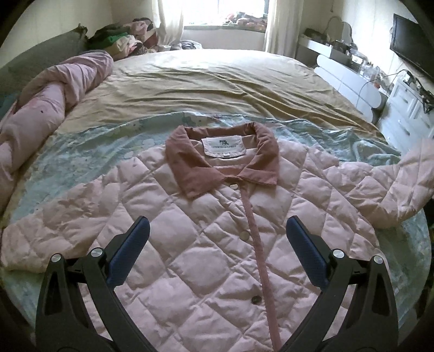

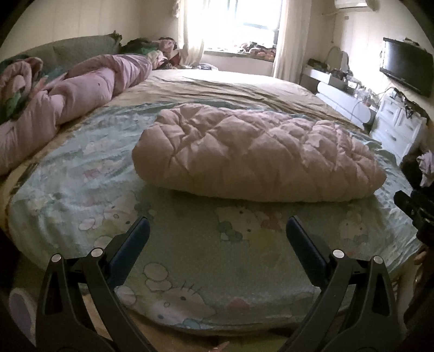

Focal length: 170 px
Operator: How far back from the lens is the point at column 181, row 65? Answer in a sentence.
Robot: The z-distance from the camera to the point at column 181, row 65 is 82.2 in.
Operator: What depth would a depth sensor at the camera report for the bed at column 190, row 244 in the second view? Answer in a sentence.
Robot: The z-distance from the camera to the bed at column 190, row 244 in the second view is 8.8 in.
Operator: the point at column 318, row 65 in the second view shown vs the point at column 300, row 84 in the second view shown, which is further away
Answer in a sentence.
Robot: Of the point at column 318, row 65 in the second view shown and the point at column 300, row 84 in the second view shown, the one farther from the camera is the point at column 300, row 84 in the second view shown.
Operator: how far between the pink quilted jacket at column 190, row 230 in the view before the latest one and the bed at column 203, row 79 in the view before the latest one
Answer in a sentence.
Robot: The segment joining the pink quilted jacket at column 190, row 230 in the view before the latest one and the bed at column 203, row 79 in the view before the latest one has a length of 25.7 in.
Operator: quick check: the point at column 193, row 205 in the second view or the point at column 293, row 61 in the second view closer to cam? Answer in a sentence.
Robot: In the comparison between the point at column 193, row 205 in the second view and the point at column 293, row 61 in the second view, the closer to the camera is the point at column 193, row 205 in the second view.
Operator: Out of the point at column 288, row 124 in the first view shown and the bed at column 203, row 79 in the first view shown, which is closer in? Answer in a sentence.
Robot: Of the point at column 288, row 124 in the first view shown and the bed at column 203, row 79 in the first view shown, the lower depth value goes to the point at column 288, row 124 in the first view shown.
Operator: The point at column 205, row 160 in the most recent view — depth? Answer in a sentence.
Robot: The point at column 205, row 160 in the most recent view is at a depth of 9.3 in.
